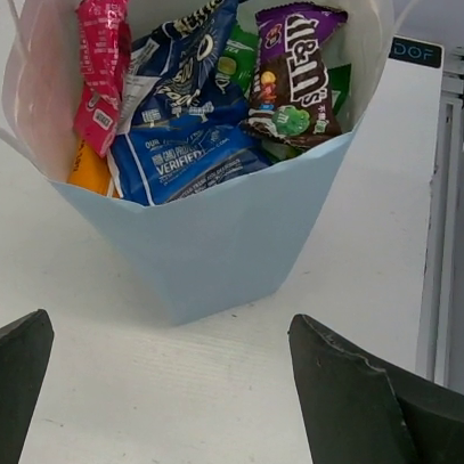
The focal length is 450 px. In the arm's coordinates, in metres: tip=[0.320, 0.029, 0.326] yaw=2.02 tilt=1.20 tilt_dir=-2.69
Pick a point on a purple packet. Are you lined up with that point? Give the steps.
Purple packet: at (291, 102)
Going straight down, the gripper lands at: (178, 385)
Error right in the picture ≈ 0.067 m
Error up in the picture ≈ 0.149 m
Picture right, in the arm's axes = (cos(yaw), sin(yaw)) = (cos(2.02), sin(2.02)) = (-0.434, 0.901)
Picture up, in the arm's axes = (-sin(yaw), cos(yaw)) = (-0.901, -0.434)
Move = error right · picture right + error up · picture up = 0.067 · (-0.434, 0.901) + 0.149 · (-0.901, -0.434) = (-0.163, -0.004) m
Goal = tip + move = (0.320, 0.029) + (-0.163, -0.004) = (0.157, 0.025) m
Distance to move = √((-0.163)² + (-0.004)²) = 0.163 m
Lined up (within 0.02 m)? 0.163 ≥ 0.02, so no
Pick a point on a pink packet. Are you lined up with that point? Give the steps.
Pink packet: at (105, 39)
Going straight down, the gripper lands at: (178, 385)
Error right in the picture ≈ -0.043 m
Error up in the picture ≈ 0.176 m
Picture right, in the arm's axes = (cos(yaw), sin(yaw)) = (cos(2.02), sin(2.02)) = (-0.434, 0.901)
Picture up, in the arm's axes = (-sin(yaw), cos(yaw)) = (-0.901, -0.434)
Move = error right · picture right + error up · picture up = -0.043 · (-0.434, 0.901) + 0.176 · (-0.901, -0.434) = (-0.140, -0.115) m
Goal = tip + move = (0.320, 0.029) + (-0.140, -0.115) = (0.180, -0.086) m
Distance to move = √((-0.140)² + (-0.115)²) = 0.181 m
Lined up (within 0.02 m)? 0.181 ≥ 0.02, so no
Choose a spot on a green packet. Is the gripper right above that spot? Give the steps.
Green packet: at (237, 62)
Going straight down, the gripper lands at: (178, 385)
Error right in the picture ≈ 0.037 m
Error up in the picture ≈ 0.193 m
Picture right, in the arm's axes = (cos(yaw), sin(yaw)) = (cos(2.02), sin(2.02)) = (-0.434, 0.901)
Picture up, in the arm's axes = (-sin(yaw), cos(yaw)) = (-0.901, -0.434)
Move = error right · picture right + error up · picture up = 0.037 · (-0.434, 0.901) + 0.193 · (-0.901, -0.434) = (-0.190, -0.050) m
Goal = tip + move = (0.320, 0.029) + (-0.190, -0.050) = (0.130, -0.021) m
Distance to move = √((-0.190)² + (-0.050)²) = 0.196 m
Lined up (within 0.02 m)? 0.196 ≥ 0.02, so no
